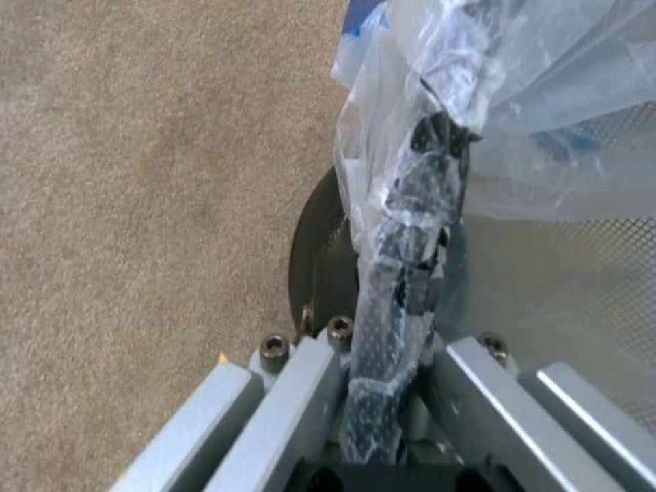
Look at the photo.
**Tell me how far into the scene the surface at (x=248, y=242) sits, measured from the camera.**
approx. 34.8 cm

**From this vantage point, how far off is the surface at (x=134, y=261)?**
approx. 32.7 cm

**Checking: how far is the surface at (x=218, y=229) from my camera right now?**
approx. 34.4 cm

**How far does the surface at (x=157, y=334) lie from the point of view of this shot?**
approx. 32.5 cm

